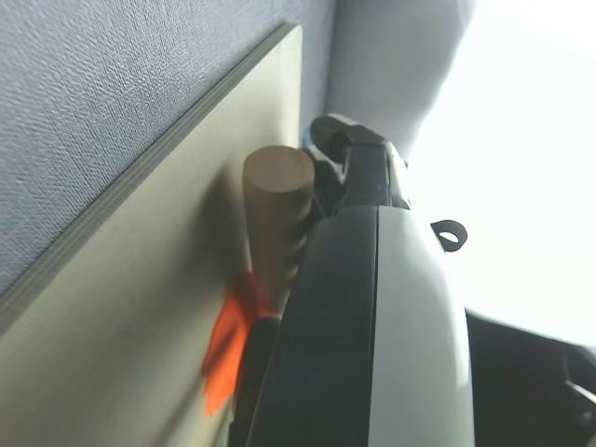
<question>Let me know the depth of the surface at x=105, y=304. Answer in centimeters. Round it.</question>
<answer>Roughly 8 centimetres from the viewpoint.</answer>
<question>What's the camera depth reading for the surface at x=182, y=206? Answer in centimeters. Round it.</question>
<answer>Maybe 10 centimetres.</answer>
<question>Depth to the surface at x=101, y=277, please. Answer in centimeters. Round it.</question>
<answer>Somewhere near 7 centimetres.</answer>
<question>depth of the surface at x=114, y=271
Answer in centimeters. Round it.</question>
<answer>Around 8 centimetres.</answer>
